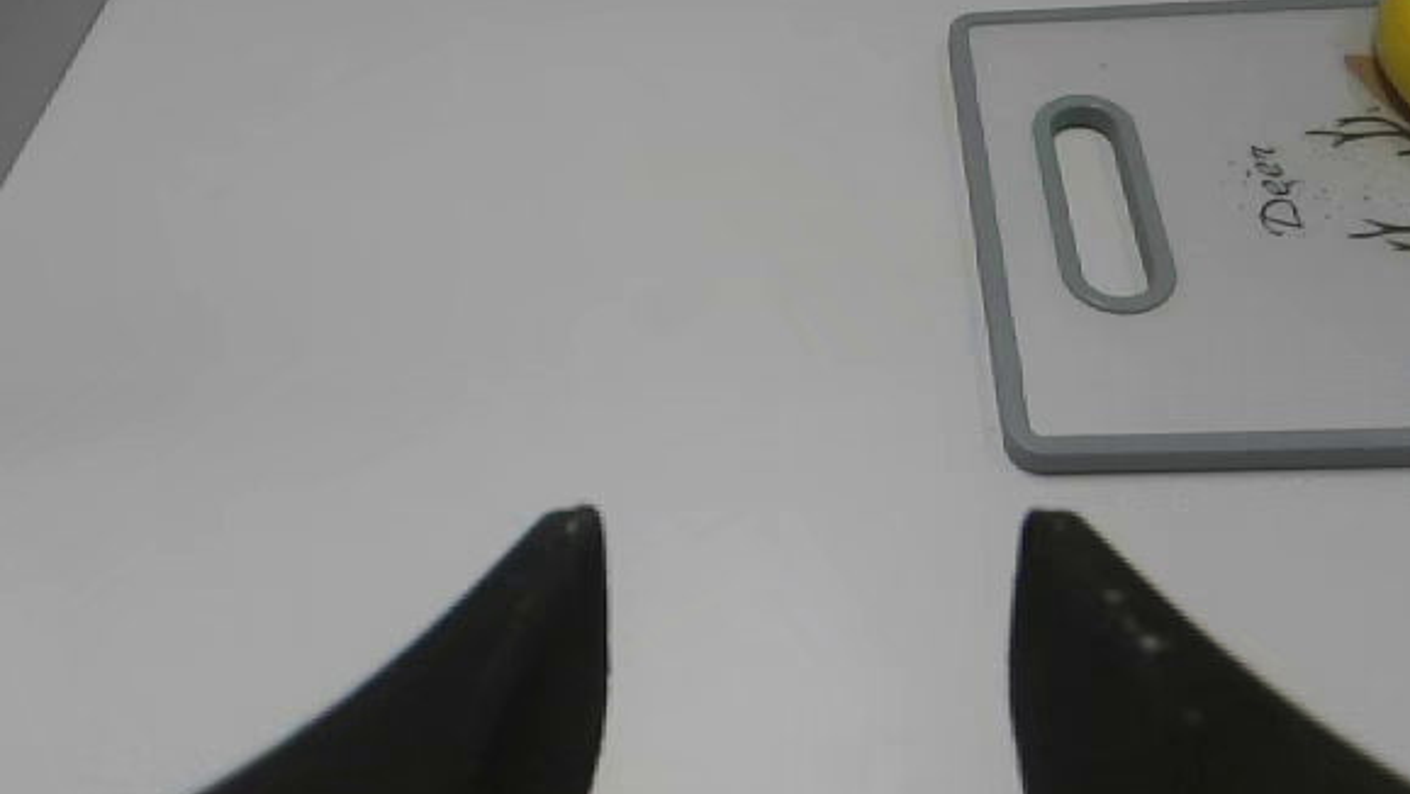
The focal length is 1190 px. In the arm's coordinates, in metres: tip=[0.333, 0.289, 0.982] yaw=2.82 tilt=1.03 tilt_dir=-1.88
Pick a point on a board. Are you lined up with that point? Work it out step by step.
Board: at (999, 269)
Where the gripper would land if lowered vertically: below the picture
Offset right in the picture ≈ 0.071 m
Offset up in the picture ≈ 0.225 m
Picture right, in the arm's axes = (cos(yaw), sin(yaw)) = (cos(2.82), sin(2.82)) = (-0.949, 0.316)
Picture up, in the arm's axes = (-sin(yaw), cos(yaw)) = (-0.316, -0.949)
Move = offset right × picture right + offset up × picture up = 0.071 × (-0.949, 0.316) + 0.225 × (-0.316, -0.949) = (-0.138, -0.191) m
Goal = tip + move = (0.333, 0.289) + (-0.138, -0.191) = (0.195, 0.098) m
Distance to move = √((-0.138)² + (-0.191)²) = 0.236 m
Lined up (within 0.02 m)? 0.236 ≥ 0.02, so no
